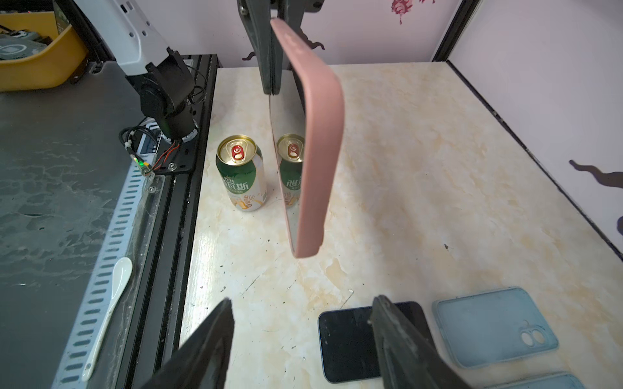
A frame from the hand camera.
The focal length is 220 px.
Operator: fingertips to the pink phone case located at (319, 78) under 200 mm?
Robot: Yes.
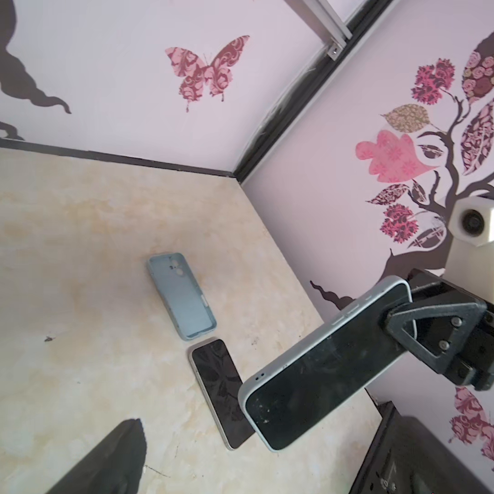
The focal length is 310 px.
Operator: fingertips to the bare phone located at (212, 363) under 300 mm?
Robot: No.
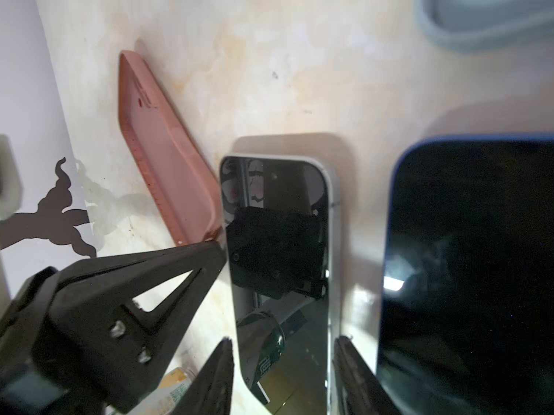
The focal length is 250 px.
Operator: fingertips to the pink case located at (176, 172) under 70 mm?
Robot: No.
